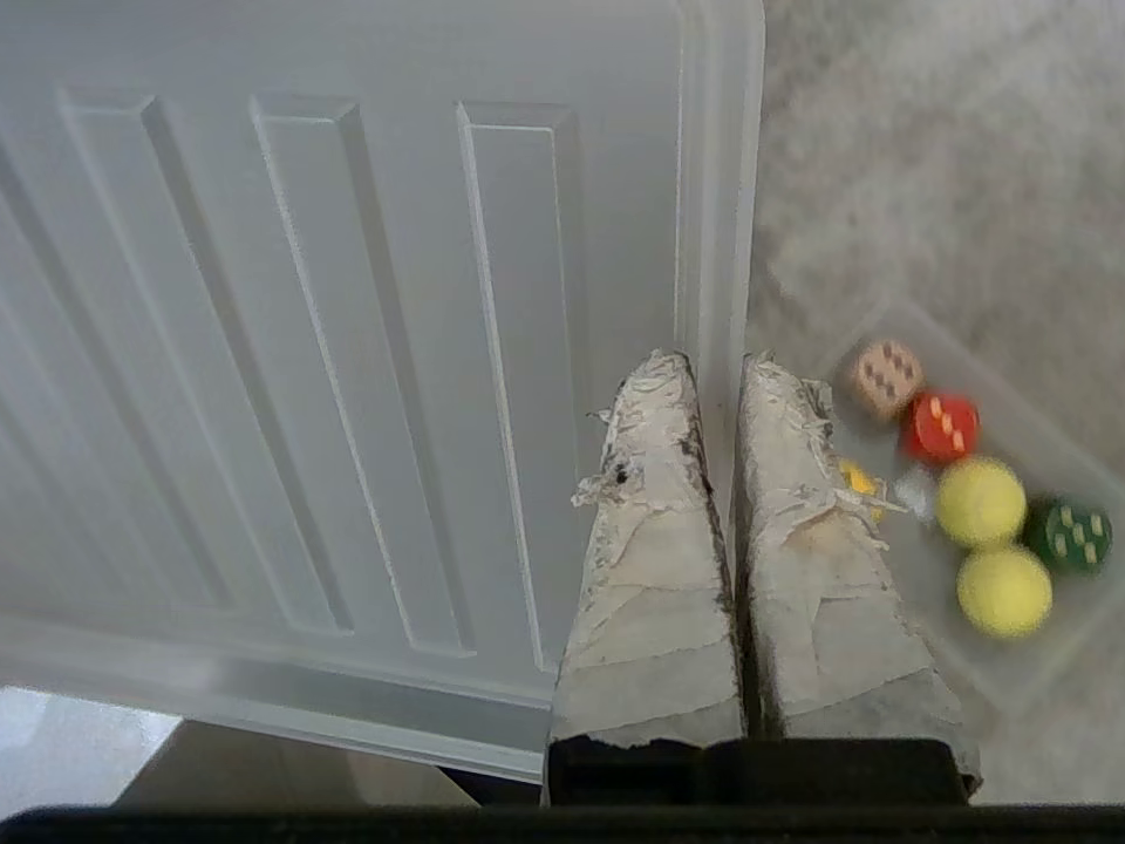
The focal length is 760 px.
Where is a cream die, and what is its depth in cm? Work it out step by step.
Position in the image: (887, 379)
Opposite edges: (861, 403), (912, 352)
Apparent size = √((912 - 861)² + (403 - 352)²) = 72 px
True size ≈ 5.4 cm
Distance = focal length · true size / apparent size = 760 · 5.4 / 72 = 57.0 cm
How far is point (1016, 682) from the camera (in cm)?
55.2
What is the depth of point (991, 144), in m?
0.66
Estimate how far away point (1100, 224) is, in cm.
63.6
